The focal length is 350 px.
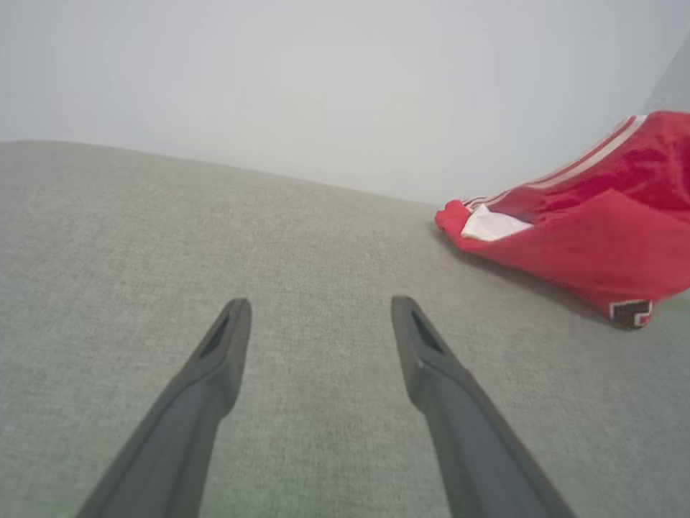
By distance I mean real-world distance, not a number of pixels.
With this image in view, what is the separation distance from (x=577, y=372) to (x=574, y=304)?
0.080 metres

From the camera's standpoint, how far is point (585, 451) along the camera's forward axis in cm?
19.6

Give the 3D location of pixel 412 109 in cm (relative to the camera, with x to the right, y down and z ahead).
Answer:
(10.7, -23.9, 56.6)

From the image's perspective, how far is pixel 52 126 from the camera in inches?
21.21

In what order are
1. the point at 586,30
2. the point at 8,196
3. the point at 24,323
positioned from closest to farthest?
1. the point at 24,323
2. the point at 8,196
3. the point at 586,30

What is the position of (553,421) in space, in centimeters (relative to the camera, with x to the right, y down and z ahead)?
(11.7, 9.1, 20.6)

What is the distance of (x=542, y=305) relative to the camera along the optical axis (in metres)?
0.288

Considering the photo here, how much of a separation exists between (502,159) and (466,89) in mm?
142

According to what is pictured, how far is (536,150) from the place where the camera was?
615 mm

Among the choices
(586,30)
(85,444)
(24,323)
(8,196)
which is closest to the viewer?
(85,444)

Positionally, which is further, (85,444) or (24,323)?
(24,323)

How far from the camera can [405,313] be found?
0.097m

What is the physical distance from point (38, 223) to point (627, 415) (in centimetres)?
41.9

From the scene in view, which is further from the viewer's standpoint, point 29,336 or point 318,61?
point 318,61

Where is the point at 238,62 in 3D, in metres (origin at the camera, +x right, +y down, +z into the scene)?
(-0.159, -0.293, 0.510)

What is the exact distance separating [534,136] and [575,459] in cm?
54.9

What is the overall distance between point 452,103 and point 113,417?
587 millimetres

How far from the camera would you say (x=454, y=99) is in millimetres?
560

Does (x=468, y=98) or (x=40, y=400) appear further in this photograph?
(x=468, y=98)

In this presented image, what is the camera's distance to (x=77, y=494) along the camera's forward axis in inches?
5.22

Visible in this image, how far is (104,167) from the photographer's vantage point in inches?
13.43

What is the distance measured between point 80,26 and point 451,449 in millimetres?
671

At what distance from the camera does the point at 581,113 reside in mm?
580
